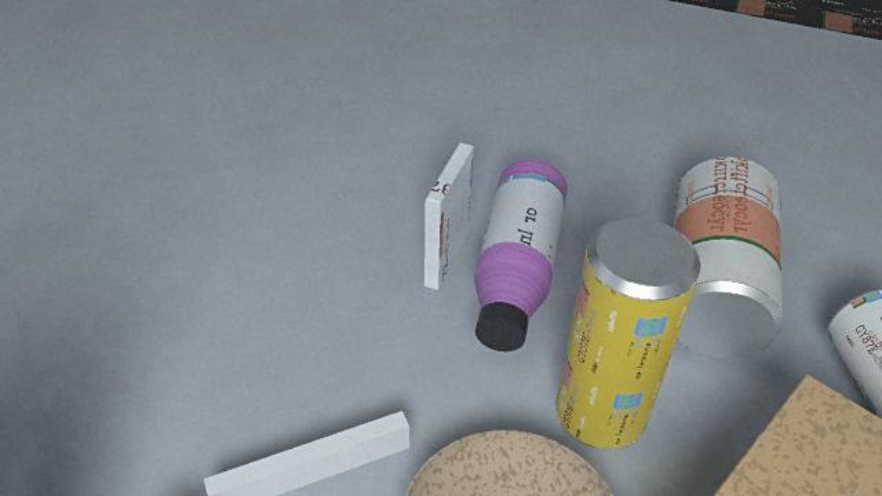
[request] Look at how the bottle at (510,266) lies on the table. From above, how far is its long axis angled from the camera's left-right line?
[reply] ~78 deg
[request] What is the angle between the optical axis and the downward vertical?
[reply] ~44 deg
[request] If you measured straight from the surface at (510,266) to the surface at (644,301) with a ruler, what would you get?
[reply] ~5.4 inches
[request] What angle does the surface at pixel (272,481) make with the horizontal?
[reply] ~89 deg
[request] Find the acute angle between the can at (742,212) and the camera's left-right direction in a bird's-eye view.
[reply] ~75 deg
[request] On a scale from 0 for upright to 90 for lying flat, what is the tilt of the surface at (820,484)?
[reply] ~90 deg
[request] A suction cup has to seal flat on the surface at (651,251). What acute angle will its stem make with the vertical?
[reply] ~0 deg
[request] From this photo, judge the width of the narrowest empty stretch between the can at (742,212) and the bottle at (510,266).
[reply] ~2.7 inches
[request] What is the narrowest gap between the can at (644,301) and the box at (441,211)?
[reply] ~4.1 inches
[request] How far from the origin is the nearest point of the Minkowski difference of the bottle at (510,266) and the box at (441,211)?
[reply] ~0.6 inches
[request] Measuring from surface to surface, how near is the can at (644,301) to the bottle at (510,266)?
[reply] ~1.1 inches
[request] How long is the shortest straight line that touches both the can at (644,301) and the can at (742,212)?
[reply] ~1.4 inches
